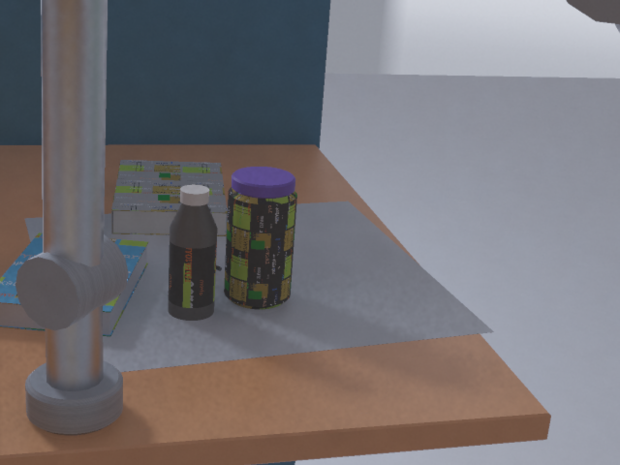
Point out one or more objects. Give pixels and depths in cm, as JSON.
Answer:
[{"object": "book", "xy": [159, 195], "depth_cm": 133.2}]

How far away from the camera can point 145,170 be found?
1.425 metres

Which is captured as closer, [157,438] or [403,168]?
[157,438]

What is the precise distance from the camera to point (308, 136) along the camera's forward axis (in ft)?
5.707

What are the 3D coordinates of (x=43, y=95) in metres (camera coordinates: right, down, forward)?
(-0.205, -0.105, 0.763)

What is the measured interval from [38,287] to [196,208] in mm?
255

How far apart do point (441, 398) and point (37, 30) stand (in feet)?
3.138

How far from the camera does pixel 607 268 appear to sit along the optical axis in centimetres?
329.8

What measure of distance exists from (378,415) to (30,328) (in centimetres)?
37.2

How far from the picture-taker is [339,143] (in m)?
4.483

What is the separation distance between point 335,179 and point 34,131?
50.1 cm

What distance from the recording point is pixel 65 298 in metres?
0.797

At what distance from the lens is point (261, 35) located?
5.425ft

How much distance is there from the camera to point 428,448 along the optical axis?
914 mm

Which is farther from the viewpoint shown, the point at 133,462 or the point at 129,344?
the point at 129,344

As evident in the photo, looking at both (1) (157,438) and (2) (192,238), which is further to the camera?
(2) (192,238)

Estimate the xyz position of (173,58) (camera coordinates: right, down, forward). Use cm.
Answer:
(-22.4, -28.6, 163.2)

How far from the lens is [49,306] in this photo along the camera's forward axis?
2.648 feet
